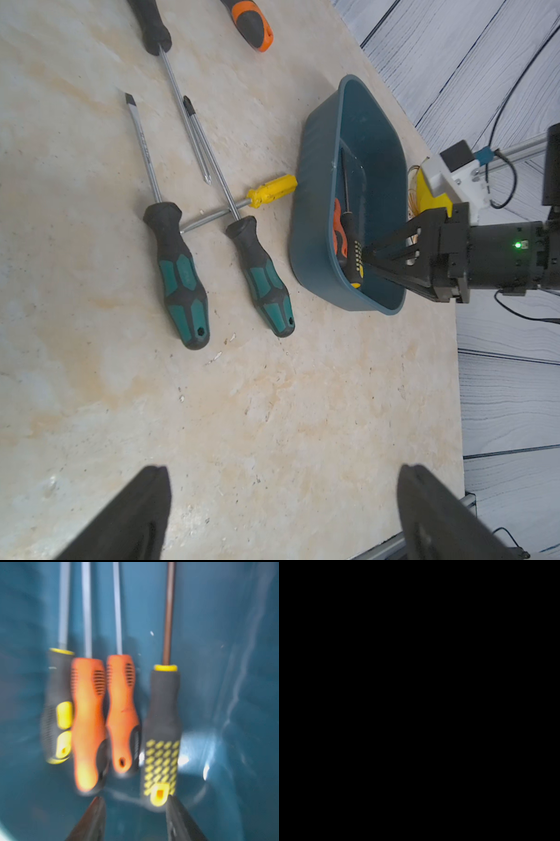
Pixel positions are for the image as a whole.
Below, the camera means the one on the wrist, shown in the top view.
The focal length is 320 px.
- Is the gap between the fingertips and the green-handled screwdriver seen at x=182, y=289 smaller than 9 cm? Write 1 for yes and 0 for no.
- 0
